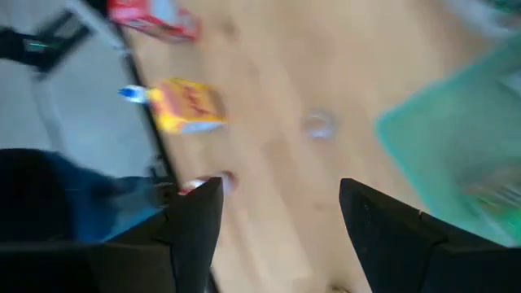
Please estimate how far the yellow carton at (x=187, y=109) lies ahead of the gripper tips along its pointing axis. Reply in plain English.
Looks like 11.1 in.
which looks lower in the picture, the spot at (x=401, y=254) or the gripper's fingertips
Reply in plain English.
The spot at (x=401, y=254) is lower in the picture.
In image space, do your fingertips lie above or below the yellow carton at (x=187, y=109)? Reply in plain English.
In the photo, the fingertips are below the yellow carton at (x=187, y=109).
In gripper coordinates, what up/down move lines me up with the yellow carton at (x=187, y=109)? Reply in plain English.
Shift 1.2 in down.
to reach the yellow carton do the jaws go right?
No
